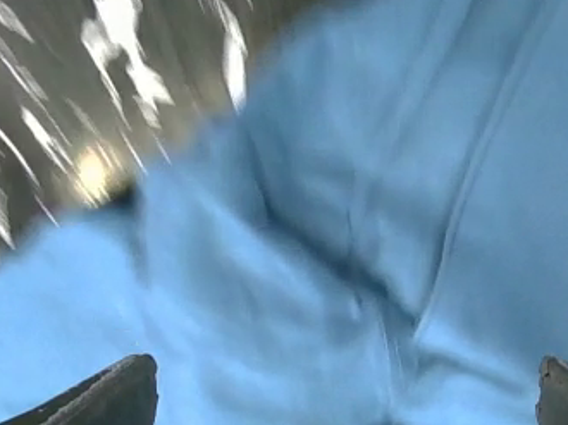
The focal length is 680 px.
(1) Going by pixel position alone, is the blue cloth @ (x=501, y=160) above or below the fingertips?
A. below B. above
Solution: B
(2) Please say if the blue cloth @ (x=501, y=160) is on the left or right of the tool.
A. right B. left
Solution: A
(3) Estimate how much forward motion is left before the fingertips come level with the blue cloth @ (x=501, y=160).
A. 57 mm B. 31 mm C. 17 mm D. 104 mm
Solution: D
